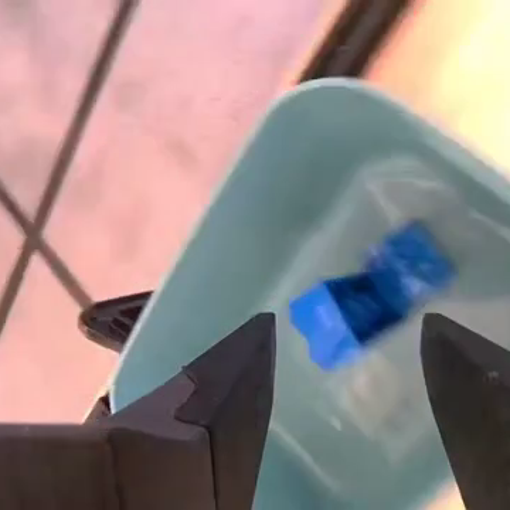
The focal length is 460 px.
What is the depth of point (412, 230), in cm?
22.2
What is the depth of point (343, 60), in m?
0.23
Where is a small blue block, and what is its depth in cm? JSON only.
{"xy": [343, 313], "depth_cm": 19.0}
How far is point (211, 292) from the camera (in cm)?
23.1
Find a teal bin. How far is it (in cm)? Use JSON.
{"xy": [349, 169], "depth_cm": 23.0}
